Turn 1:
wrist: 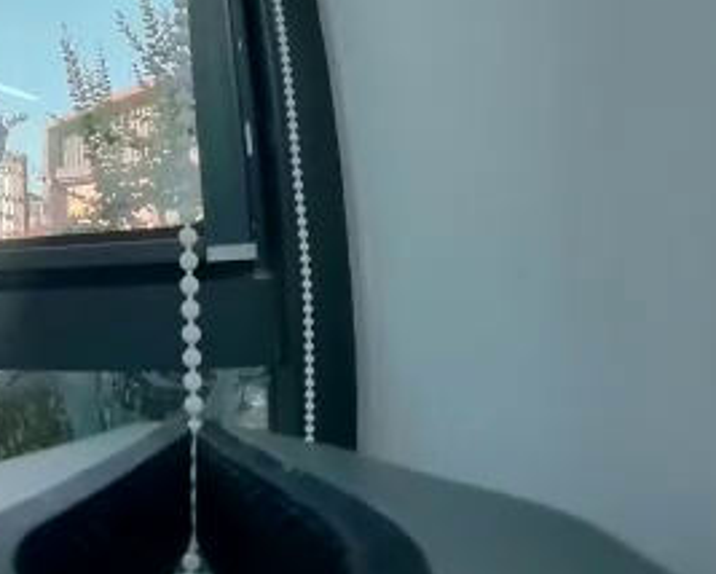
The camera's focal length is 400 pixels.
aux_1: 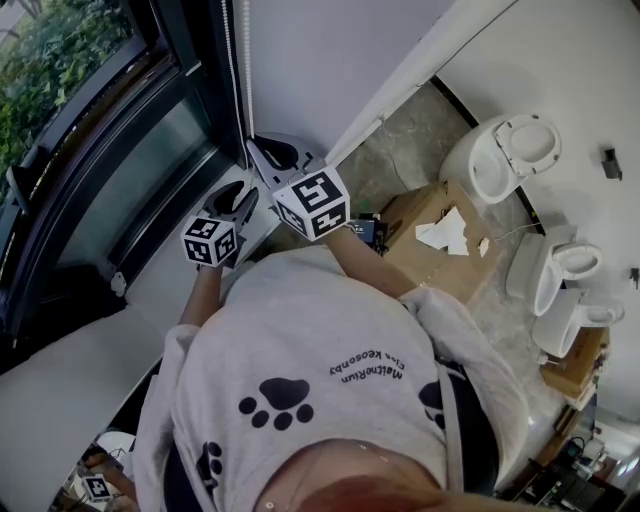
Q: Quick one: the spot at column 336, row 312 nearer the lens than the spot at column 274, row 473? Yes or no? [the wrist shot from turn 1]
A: no
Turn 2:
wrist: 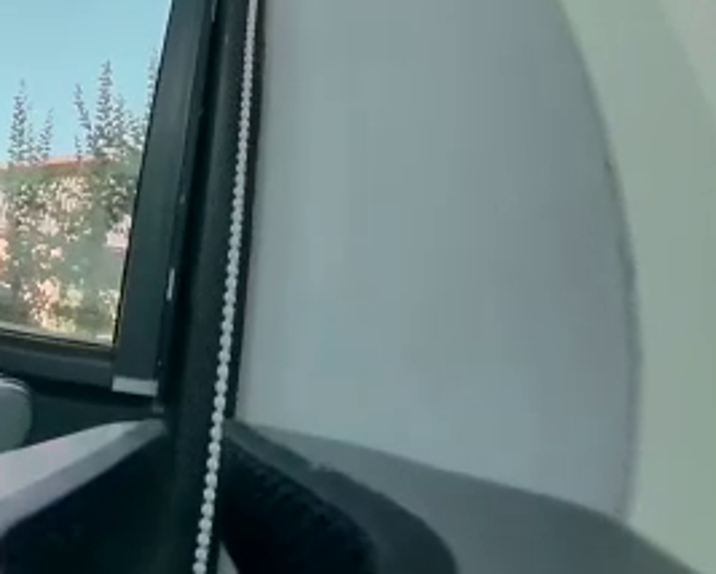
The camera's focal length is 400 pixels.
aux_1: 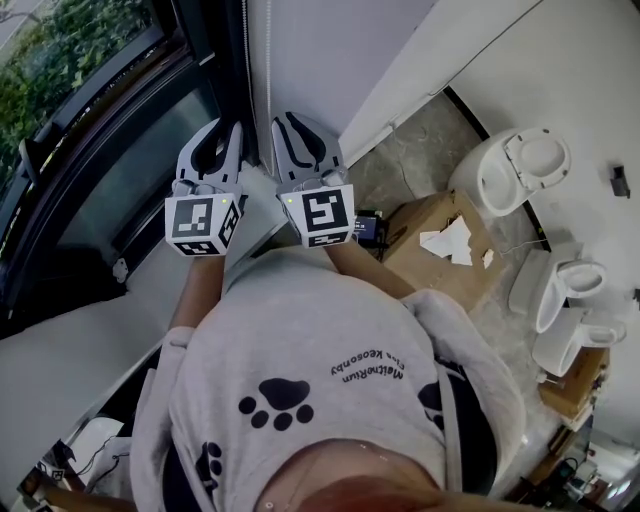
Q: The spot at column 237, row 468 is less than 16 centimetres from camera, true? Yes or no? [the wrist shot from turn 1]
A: yes
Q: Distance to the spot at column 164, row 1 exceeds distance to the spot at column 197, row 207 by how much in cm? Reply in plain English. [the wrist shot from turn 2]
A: About 8.0 centimetres further away.
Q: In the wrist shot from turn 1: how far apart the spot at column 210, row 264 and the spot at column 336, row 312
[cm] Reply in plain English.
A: I get 9.4 centimetres.
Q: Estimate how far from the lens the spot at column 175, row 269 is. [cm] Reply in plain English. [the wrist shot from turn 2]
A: The camera is 27.8 centimetres from the spot at column 175, row 269.
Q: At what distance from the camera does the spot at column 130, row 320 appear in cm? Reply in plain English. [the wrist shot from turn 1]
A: Close to 24.2 centimetres.
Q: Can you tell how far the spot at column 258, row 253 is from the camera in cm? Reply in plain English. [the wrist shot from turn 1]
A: About 25.2 centimetres.
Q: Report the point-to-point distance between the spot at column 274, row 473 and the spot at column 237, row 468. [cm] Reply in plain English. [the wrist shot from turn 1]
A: 1.0 centimetres or so.
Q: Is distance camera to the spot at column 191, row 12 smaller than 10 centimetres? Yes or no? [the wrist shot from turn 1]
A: no
